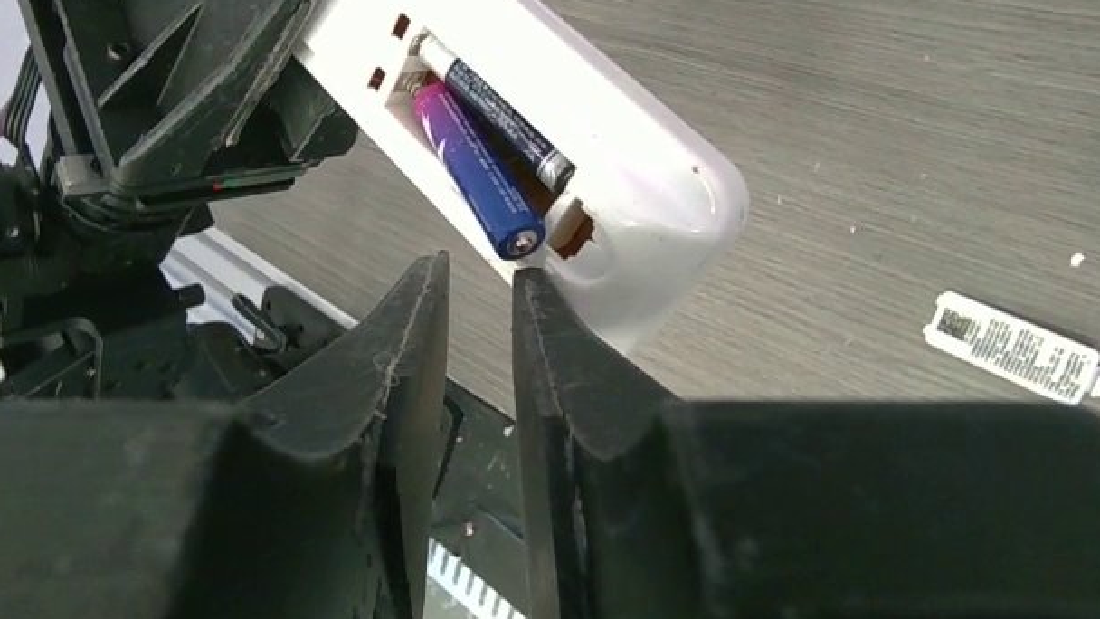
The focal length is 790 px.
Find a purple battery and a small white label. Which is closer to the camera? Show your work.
Purple battery: pixel (507, 218), depth ≈ 14.8 cm
Small white label: pixel (981, 335), depth ≈ 31.2 cm
Depths: 14.8 < 31.2
Closer: purple battery
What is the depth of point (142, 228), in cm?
28.6
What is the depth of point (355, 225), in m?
0.546
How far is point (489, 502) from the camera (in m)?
0.472
